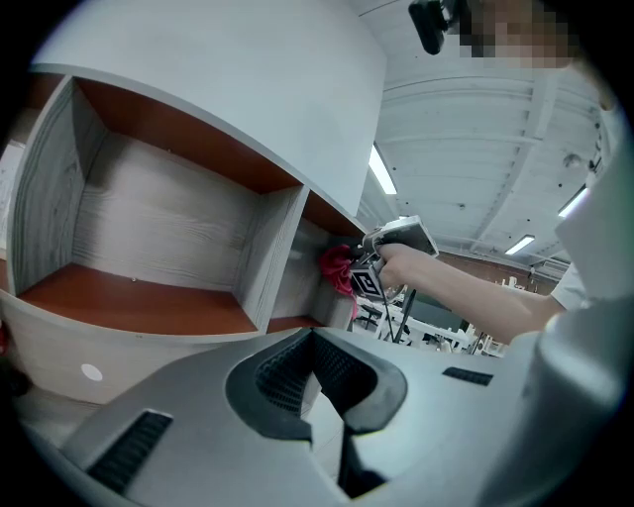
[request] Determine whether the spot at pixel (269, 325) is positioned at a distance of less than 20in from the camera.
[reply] Yep.
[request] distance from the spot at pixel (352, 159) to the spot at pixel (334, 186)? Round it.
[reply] 6in.
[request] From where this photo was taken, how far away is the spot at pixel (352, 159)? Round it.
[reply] 18in.
